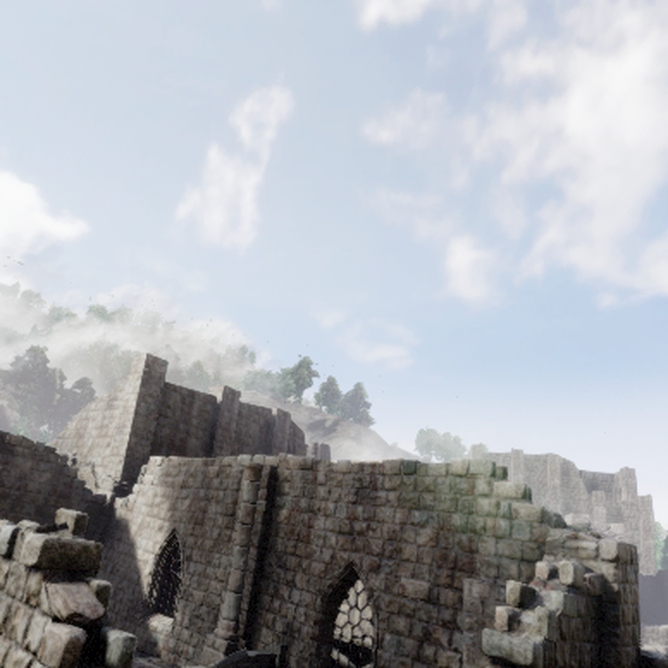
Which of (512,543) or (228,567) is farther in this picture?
(228,567)

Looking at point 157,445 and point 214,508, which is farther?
point 157,445

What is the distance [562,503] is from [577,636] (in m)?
68.5

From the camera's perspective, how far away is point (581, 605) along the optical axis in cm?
1016

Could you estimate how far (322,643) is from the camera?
1443cm

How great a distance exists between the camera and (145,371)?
83.9 ft

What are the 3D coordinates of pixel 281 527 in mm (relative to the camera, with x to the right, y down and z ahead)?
(-1689, 6079, 16631)

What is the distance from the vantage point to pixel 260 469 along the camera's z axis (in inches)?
684

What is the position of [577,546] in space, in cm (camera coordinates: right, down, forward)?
(473, 431, 1139)

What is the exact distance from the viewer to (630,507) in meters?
70.9

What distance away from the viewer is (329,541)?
50.4ft

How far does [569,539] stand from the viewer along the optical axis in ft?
37.8

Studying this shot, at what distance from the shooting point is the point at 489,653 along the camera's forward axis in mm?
8829

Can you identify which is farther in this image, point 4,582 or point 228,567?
point 228,567

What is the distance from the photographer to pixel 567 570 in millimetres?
10076

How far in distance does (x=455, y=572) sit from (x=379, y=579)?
2054 millimetres

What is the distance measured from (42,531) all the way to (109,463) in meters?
19.8

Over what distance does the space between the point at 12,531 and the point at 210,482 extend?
13104mm

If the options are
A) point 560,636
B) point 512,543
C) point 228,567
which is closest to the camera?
point 560,636

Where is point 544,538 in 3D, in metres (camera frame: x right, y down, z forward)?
(4.37, 4.41, 12.09)

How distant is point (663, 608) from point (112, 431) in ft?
212

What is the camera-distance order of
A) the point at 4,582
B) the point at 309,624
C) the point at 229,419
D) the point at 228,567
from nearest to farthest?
the point at 4,582 < the point at 309,624 < the point at 228,567 < the point at 229,419

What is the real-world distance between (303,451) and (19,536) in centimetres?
2805
